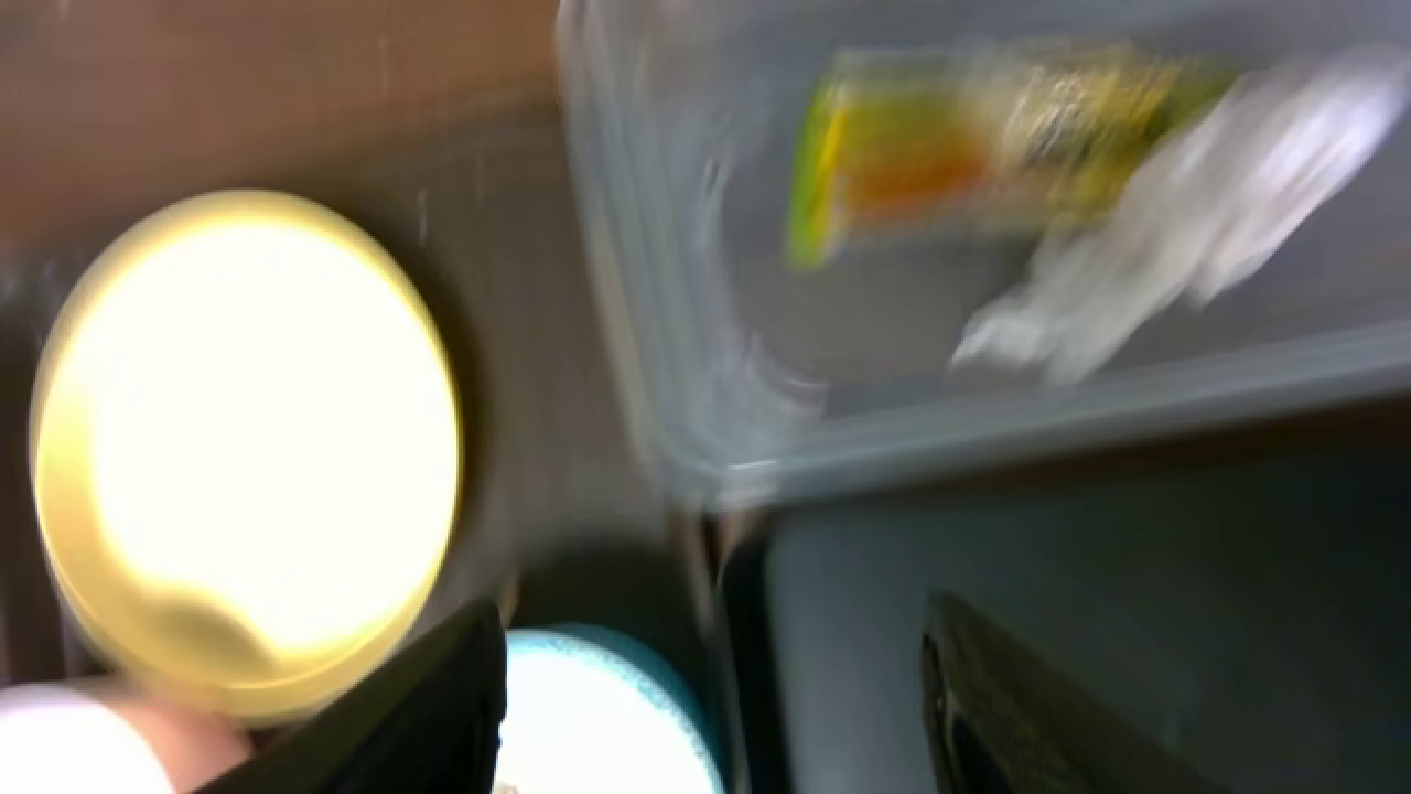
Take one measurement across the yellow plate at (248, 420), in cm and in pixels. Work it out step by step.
Physical size ≈ 19.6 cm
Edge pixels: (165, 687), (324, 210)
Size in the image = √((324 - 165)² + (687 - 210)²) = 503 px
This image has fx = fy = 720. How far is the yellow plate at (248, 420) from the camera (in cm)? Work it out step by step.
Depth = focal length × physical size / size in the image = 720 × 19.6 / 503 = 28.1 cm
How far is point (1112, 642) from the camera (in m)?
0.229
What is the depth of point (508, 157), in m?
0.275
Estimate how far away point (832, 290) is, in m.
0.245
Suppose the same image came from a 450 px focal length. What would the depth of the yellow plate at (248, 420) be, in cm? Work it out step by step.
Depth = focal length × physical size / size in the image = 450 × 19.6 / 503 = 17.5 cm
